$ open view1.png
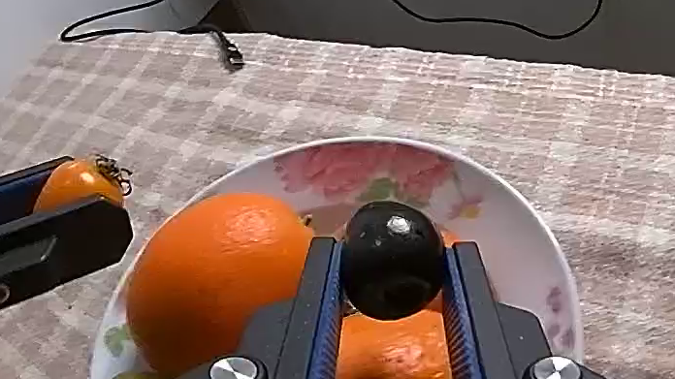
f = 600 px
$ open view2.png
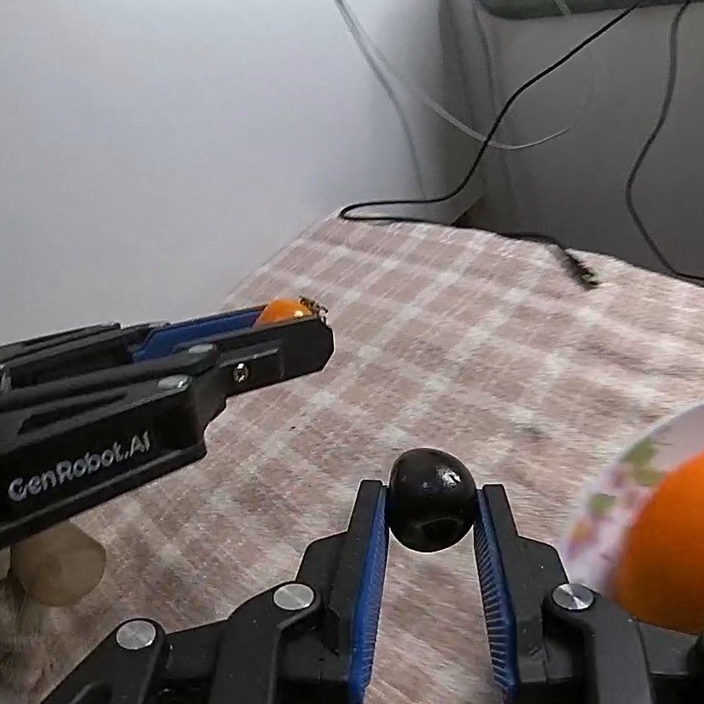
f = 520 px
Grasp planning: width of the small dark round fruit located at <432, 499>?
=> 2.0 cm
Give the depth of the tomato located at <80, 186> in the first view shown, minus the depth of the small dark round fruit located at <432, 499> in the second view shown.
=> 2.7 cm
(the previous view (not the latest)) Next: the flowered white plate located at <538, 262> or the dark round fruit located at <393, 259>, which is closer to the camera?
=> The dark round fruit
